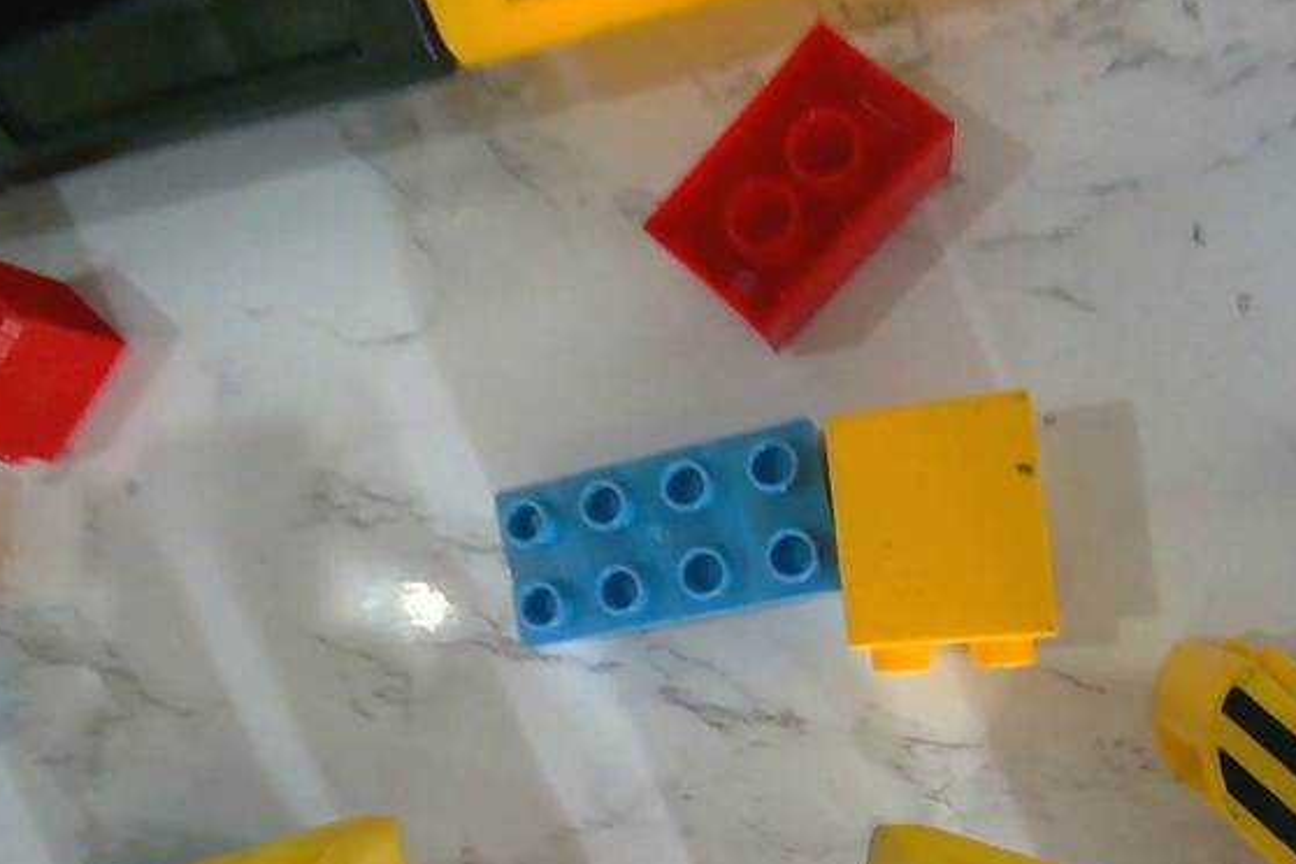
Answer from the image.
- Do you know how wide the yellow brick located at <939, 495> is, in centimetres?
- 3.1cm.
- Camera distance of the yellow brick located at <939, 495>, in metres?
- 0.143m.
